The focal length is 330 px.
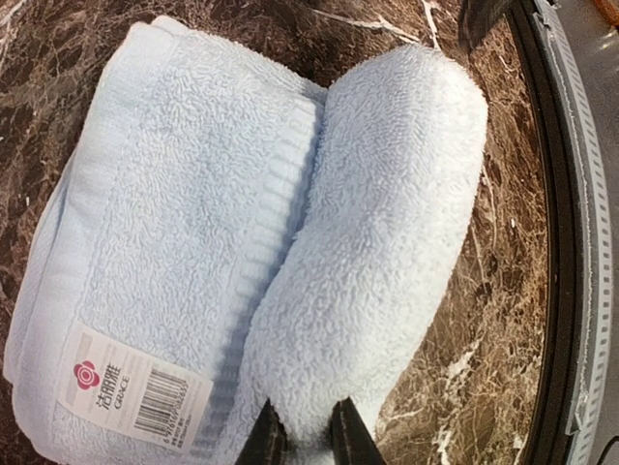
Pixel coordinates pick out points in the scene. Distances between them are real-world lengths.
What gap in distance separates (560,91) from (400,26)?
18.7cm

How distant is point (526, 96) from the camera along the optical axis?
0.662 ft

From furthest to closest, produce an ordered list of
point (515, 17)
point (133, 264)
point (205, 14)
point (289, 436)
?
point (515, 17) → point (205, 14) → point (133, 264) → point (289, 436)

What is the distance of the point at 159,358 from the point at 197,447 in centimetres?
3.4

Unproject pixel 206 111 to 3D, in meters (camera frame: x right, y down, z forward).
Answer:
(-0.031, -0.040, 0.101)

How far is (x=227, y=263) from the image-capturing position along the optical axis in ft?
0.33

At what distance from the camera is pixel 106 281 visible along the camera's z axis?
0.292 feet

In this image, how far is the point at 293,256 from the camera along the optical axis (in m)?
0.10

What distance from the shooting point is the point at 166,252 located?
96mm

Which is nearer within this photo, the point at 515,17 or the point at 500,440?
the point at 500,440

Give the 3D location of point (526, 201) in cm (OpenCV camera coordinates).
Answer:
(14.6, -2.1, 18.0)

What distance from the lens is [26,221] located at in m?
0.10

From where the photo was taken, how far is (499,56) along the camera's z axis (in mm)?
200

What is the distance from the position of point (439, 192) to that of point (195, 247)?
7.3 centimetres

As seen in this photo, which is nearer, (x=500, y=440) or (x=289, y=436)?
(x=289, y=436)

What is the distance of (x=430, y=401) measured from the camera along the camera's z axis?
0.14 m

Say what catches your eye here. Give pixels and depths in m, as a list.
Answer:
- white label (131, 392): 0.087 m
- pale blue towel (193, 223): 0.100 m

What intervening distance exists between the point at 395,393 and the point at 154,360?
0.10 m
